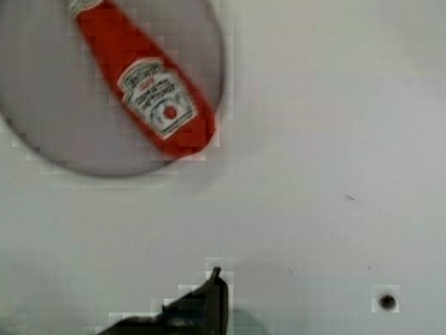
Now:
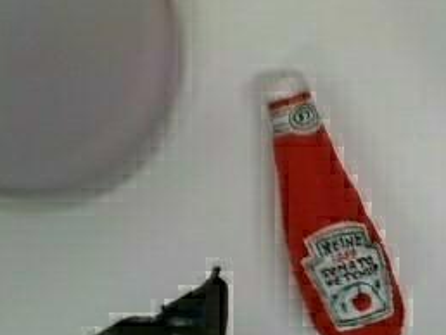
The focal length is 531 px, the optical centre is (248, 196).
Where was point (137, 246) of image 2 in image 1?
[139, 269]
